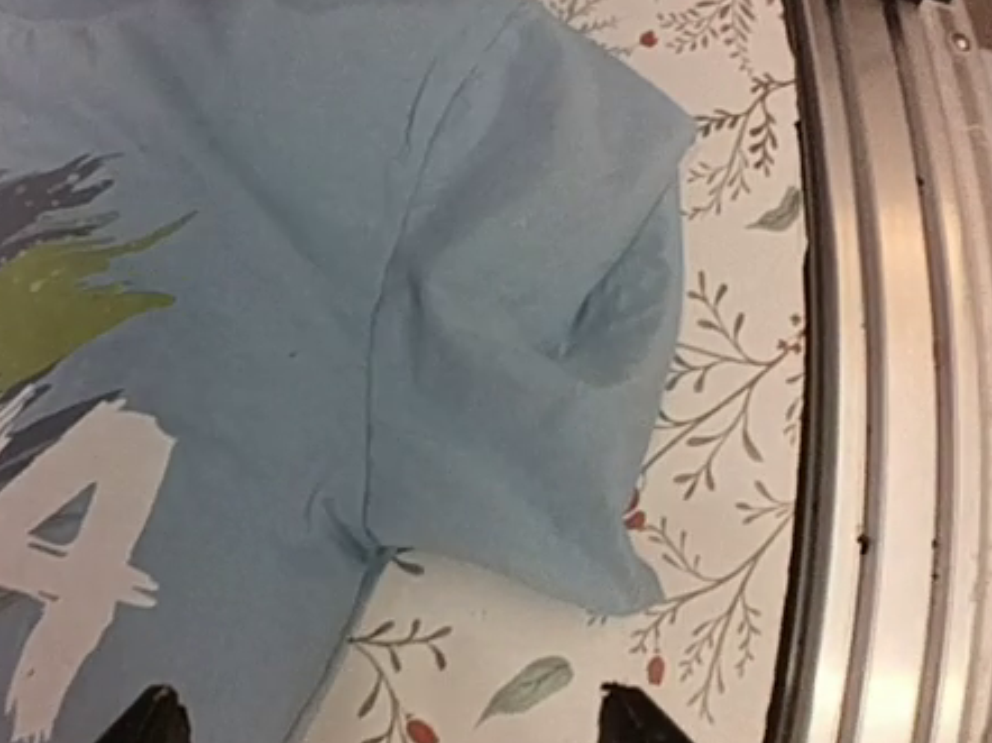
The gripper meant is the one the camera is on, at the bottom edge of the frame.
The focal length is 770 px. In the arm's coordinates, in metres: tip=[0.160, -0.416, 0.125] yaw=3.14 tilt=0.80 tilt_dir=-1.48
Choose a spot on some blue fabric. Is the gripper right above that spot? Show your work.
Blue fabric: at (151, 268)
Where the gripper would land: (435, 660)
Gap right in the picture ≈ -0.097 m
Gap up in the picture ≈ 0.128 m
Picture right, in the arm's axes = (cos(yaw), sin(yaw)) = (cos(3.14), sin(3.14)) = (-1.000, 0.002)
Picture up, in the arm's axes = (-sin(yaw), cos(yaw)) = (-0.002, -1.000)
Move = gap right × picture right + gap up × picture up = -0.097 × (-1.000, 0.002) + 0.128 × (-0.002, -1.000) = (0.097, -0.128) m
Target = tip + move = (0.160, -0.416) + (0.097, -0.128) = (0.257, -0.544) m
Distance to move = √(0.097² + (-0.128)²) = 0.161 m
Lined up (within 0.02 m)? 0.161 ≥ 0.02, so no
